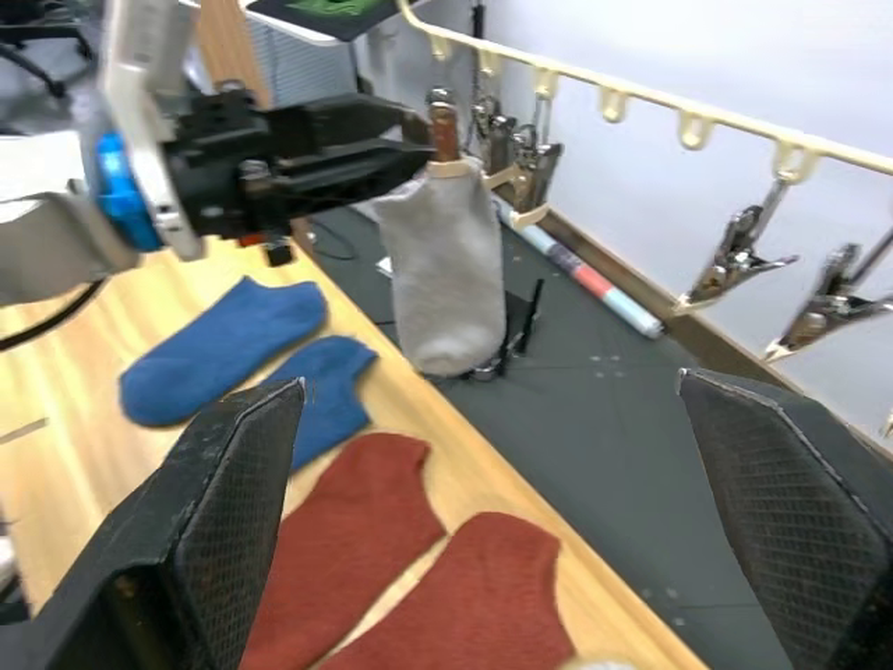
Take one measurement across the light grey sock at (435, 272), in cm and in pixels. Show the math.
True span ≈ 7.6 cm
Edges: (392, 281), (502, 259)
Apparent span = √((502 − 392)² + (281 − 259)²) = 112 px
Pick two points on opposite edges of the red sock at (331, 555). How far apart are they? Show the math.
True span ≈ 7.8 cm
Edges: (290, 515), (375, 598)
Apparent span = √((375 − 290)² + (598 − 515)²) = 119 px
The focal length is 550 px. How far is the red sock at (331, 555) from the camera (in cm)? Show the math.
Depth = focal length × true span ÷ apparent span = 550 × 7.8 ÷ 119 = 36.1 cm
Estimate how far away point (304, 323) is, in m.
0.468
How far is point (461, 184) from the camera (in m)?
0.296
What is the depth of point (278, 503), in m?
0.090
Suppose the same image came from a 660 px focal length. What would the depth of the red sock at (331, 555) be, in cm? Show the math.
Depth = focal length × true span ÷ apparent span = 660 × 7.8 ÷ 119 = 43.3 cm
